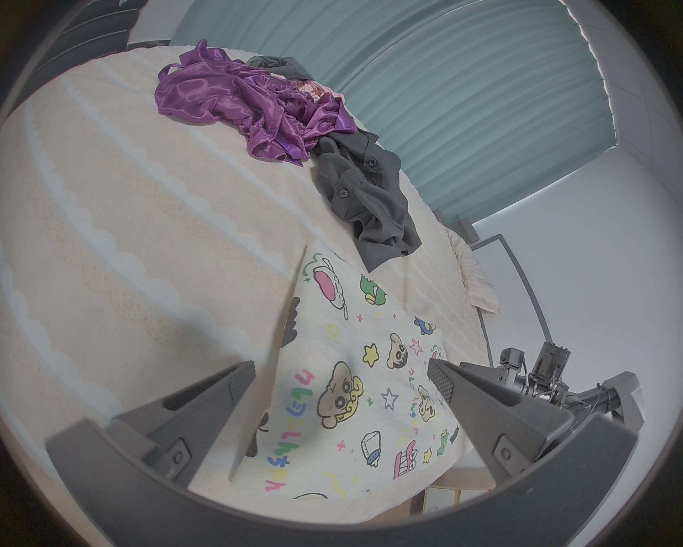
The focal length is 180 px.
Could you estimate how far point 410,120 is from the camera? 41.3 inches.
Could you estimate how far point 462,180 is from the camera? 52.3 inches.
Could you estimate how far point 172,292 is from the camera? 3.7 inches.
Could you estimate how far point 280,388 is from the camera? 3.8 inches.
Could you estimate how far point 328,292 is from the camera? 6.1 inches.
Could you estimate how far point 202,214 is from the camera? 5.0 inches.
